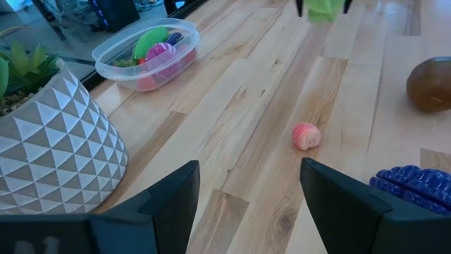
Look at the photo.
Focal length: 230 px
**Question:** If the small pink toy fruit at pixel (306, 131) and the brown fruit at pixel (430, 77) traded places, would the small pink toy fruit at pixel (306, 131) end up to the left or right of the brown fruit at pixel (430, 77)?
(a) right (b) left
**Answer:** a

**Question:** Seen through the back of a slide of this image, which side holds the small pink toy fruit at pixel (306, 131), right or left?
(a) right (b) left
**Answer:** b

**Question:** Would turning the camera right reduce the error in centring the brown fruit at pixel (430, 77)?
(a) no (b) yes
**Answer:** b

